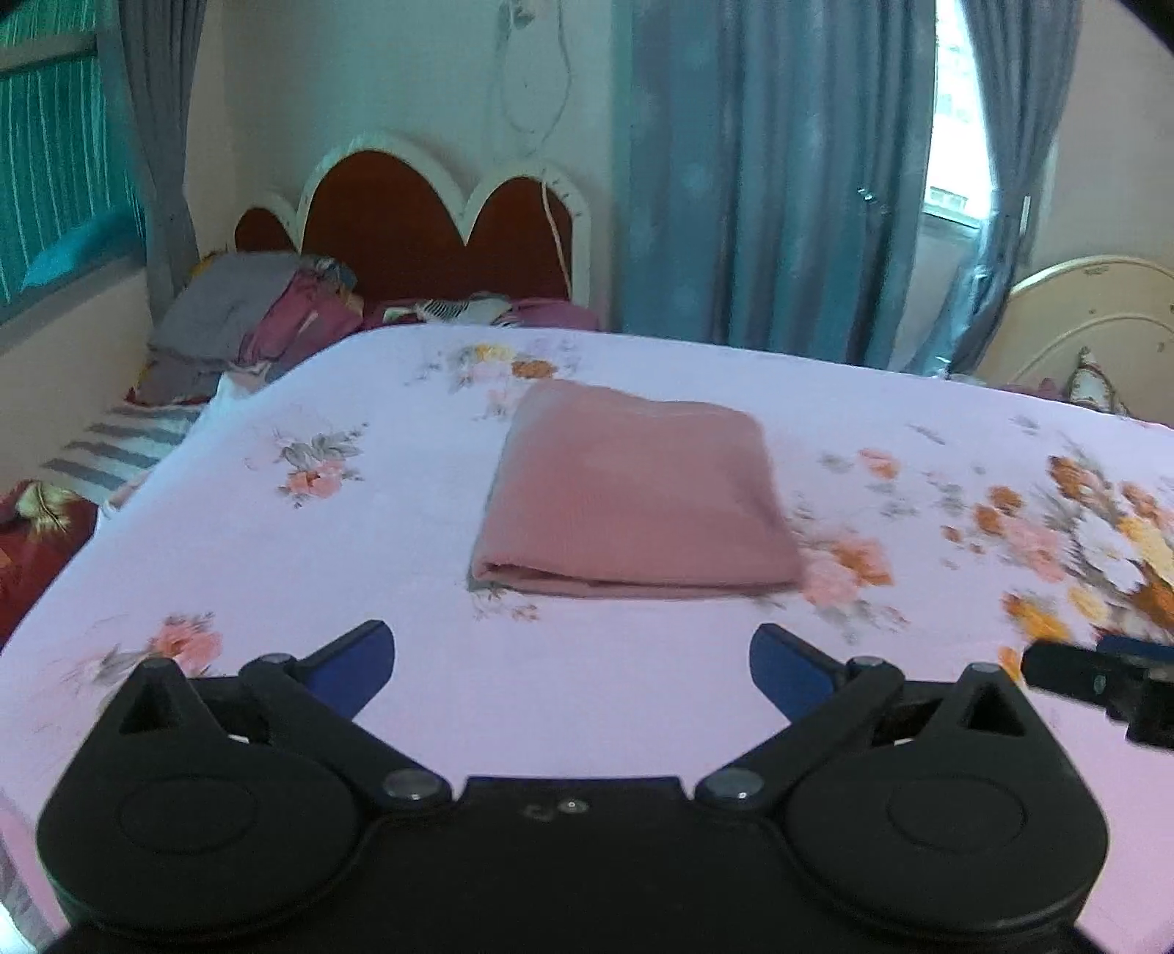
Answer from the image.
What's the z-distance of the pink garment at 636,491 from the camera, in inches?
roughly 16.1 in
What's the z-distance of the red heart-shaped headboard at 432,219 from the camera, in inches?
roughly 58.0 in
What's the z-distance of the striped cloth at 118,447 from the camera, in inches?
roughly 41.2 in
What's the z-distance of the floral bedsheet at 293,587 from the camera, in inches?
roughly 14.1 in
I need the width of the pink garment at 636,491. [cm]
roughly 22.6 cm
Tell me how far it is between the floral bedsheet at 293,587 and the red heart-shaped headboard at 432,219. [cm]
roughly 146.4 cm
